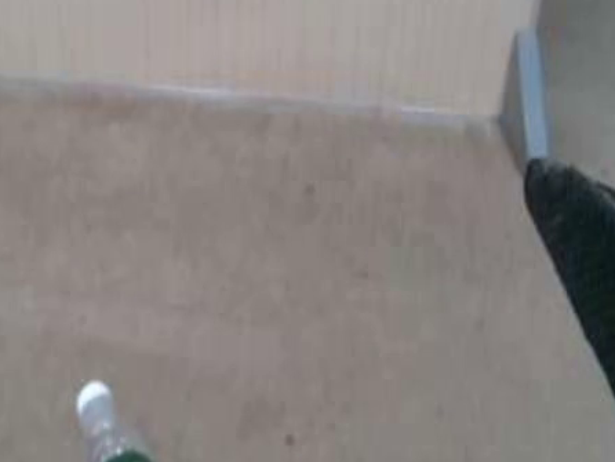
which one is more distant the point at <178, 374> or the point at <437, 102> point at <437, 102>
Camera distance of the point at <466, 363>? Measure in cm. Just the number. 69.8
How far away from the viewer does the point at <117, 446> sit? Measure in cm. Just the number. 52.9
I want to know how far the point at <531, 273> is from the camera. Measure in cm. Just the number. 81.2
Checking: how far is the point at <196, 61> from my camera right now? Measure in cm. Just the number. 105.1
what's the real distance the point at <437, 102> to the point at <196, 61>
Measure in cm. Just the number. 37.4
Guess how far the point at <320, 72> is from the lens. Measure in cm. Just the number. 105.8
